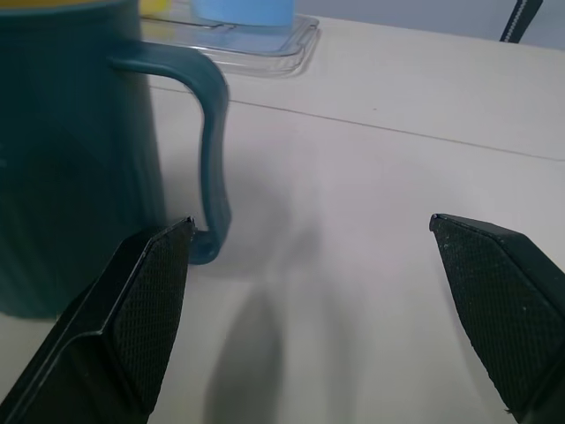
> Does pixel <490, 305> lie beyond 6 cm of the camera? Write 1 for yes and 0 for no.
1
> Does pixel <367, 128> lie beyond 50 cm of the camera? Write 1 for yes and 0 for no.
0
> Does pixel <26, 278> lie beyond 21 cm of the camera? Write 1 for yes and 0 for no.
0
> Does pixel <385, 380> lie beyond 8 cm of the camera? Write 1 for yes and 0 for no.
1
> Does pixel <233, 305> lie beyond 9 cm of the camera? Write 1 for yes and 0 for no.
1
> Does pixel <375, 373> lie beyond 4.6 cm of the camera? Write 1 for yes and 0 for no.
1
